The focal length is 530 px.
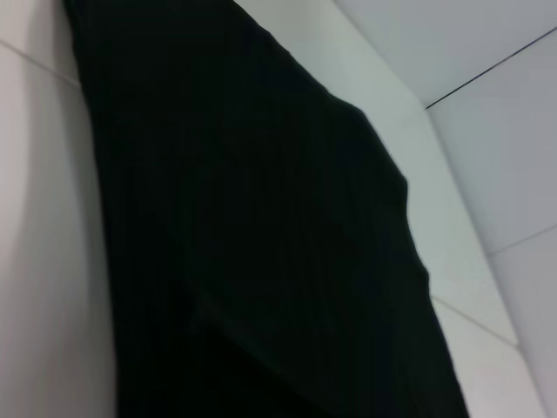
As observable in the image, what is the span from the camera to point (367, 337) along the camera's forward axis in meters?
0.47

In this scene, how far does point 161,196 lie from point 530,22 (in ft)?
3.25

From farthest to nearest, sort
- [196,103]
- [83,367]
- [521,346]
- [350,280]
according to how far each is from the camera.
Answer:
[521,346] → [350,280] → [196,103] → [83,367]

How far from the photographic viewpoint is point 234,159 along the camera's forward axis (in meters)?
0.43

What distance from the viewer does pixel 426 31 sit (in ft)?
3.41

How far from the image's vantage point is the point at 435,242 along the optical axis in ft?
2.57

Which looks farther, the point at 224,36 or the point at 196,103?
the point at 224,36

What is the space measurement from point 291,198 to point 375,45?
2.243ft

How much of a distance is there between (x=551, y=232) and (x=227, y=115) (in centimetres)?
74.2

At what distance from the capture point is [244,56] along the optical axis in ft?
1.75

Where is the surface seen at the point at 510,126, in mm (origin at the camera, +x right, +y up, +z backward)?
(475, 171, -1069)

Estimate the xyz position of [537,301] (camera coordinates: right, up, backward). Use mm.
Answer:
(459, -155, -928)

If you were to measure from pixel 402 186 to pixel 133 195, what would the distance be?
0.49m

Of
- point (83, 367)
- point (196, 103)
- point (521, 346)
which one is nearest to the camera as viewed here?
point (83, 367)

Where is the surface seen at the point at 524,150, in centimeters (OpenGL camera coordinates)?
(48.7, 12.0, -103.5)

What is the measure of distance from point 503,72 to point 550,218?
1.115 feet

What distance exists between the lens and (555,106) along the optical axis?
102.3 centimetres

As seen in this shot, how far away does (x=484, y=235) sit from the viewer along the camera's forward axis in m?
1.03

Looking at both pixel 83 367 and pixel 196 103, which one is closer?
pixel 83 367

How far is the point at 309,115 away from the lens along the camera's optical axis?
1.975ft

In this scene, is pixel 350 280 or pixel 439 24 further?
pixel 439 24

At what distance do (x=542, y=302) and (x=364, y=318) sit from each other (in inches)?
23.16

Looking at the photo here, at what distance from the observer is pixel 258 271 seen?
0.38 metres
